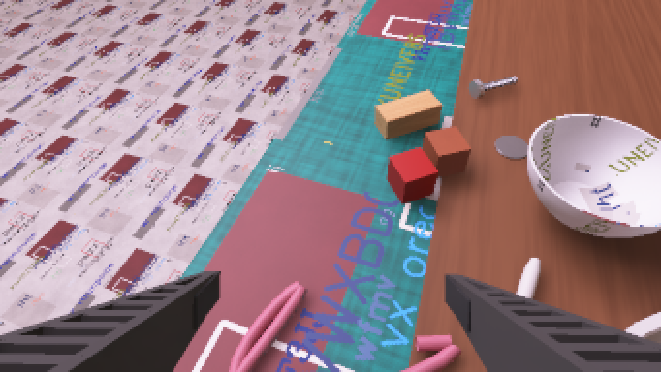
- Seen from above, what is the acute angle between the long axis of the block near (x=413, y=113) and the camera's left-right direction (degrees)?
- Roughly 22 degrees.
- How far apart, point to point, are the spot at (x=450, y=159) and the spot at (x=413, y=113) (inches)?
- Roughly 1.8 inches.
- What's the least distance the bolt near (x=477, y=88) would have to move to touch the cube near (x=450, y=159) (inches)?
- Roughly 2.3 inches.
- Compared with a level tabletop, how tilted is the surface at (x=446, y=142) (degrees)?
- Roughly 1 degree.
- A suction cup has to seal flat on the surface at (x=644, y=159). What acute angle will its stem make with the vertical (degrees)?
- Roughly 68 degrees.
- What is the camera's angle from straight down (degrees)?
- Roughly 38 degrees.
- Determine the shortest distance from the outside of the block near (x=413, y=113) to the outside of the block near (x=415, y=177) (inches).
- Roughly 1.3 inches.
